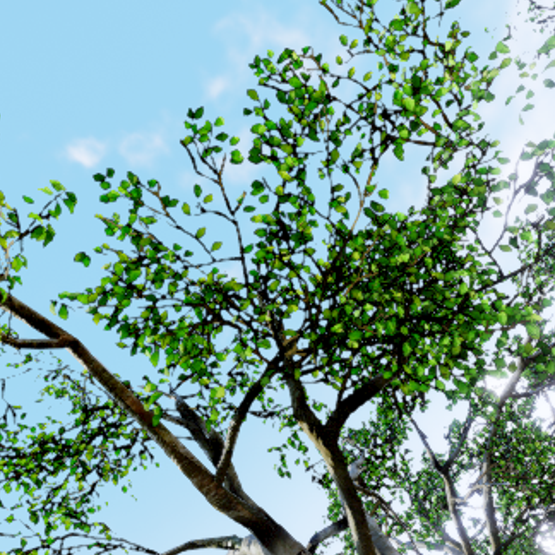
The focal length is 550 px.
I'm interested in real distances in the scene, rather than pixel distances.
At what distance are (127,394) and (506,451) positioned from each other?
556 inches

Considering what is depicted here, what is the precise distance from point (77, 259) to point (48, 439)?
9.98 feet

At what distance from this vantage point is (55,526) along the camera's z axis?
336 inches

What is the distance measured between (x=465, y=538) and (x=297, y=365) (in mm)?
10187

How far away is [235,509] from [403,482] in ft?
31.6

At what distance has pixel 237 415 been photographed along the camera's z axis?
6575 mm

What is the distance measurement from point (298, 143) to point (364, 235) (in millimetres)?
1602

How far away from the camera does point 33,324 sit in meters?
6.45

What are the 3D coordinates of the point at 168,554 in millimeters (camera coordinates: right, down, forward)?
(-1621, 4106, 8254)

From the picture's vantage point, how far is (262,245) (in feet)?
18.3

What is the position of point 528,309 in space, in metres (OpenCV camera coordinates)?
(2.26, 0.28, 4.93)

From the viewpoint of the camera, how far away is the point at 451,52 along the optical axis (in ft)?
17.9

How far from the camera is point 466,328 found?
5232 mm

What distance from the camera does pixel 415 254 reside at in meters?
4.93

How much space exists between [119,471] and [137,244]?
4.85 metres

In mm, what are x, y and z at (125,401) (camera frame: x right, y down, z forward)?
(-1848, 1502, 6717)

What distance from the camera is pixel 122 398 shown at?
6.71 m

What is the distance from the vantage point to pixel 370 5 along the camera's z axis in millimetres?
5825
